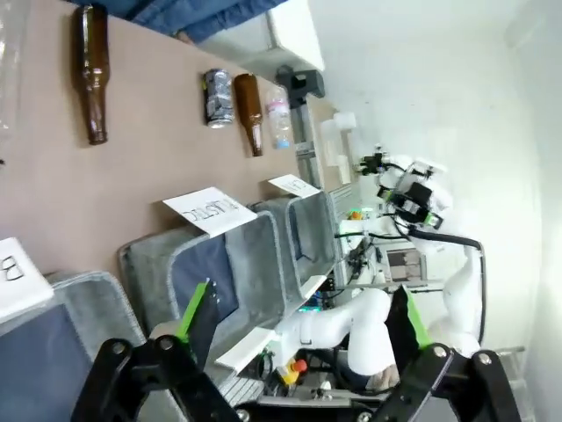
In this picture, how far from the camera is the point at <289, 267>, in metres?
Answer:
0.663 m.
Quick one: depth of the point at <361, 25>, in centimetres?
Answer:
275.0 cm.
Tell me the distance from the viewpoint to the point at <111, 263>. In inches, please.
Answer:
14.7 in.
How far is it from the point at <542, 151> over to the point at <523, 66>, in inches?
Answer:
35.5 in.
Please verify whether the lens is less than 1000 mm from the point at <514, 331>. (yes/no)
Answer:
No.
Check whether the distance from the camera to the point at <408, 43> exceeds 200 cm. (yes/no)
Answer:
Yes.
